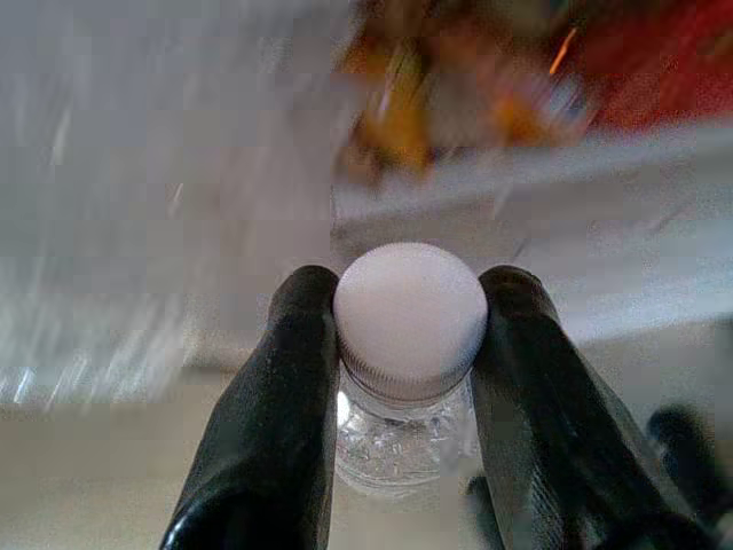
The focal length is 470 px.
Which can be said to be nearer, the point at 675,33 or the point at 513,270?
the point at 513,270

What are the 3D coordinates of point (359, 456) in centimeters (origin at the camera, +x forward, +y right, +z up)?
(12.5, -0.3, -4.9)

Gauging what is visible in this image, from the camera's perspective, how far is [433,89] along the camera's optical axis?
1.159 feet

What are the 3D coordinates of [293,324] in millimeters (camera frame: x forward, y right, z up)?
(78, -13, -9)

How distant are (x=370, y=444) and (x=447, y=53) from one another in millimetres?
304

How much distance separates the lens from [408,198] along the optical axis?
1.277ft

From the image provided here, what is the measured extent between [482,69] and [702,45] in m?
0.143

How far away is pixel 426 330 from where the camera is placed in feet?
0.275

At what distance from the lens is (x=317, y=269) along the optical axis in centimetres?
9.6

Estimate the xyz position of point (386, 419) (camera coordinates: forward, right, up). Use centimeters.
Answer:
(10.4, 0.4, -3.3)

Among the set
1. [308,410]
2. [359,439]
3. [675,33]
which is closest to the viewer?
[308,410]

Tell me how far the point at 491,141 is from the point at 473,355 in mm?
323

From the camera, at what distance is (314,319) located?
3.16 inches

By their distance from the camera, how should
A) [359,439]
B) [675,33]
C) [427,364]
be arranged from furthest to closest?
[675,33] → [359,439] → [427,364]

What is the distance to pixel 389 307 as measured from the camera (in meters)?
0.086

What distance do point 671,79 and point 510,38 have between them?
0.119 meters

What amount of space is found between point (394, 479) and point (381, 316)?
0.215ft

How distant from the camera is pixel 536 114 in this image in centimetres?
35.2

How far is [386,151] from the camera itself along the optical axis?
0.376 m

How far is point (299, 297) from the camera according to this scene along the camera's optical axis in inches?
3.42

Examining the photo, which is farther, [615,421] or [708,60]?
[708,60]

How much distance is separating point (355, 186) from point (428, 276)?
0.306 m

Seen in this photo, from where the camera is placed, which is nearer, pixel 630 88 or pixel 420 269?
pixel 420 269
